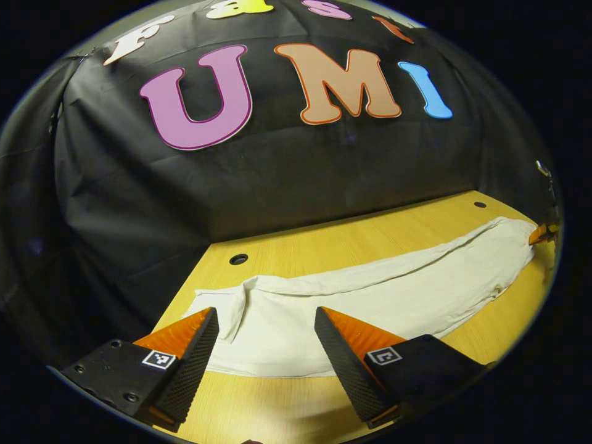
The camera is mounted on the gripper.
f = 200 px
Measured from the camera, the spot at pixel (184, 250) is 54.9 cm away.
The distance from the camera to the spot at pixel (300, 335) is 23.2 cm.
From where the picture was taken, the spot at pixel (117, 208) is about 40.6 cm away.
Of the spot at pixel (254, 248) and the spot at pixel (317, 301), the one with the larger depth is the spot at pixel (254, 248).
The distance of the spot at pixel (317, 301) from the spot at pixel (117, 208) is about 60.5 cm.
Looking at the spot at pixel (247, 95) and the spot at pixel (307, 147), the one further back is the spot at pixel (307, 147).
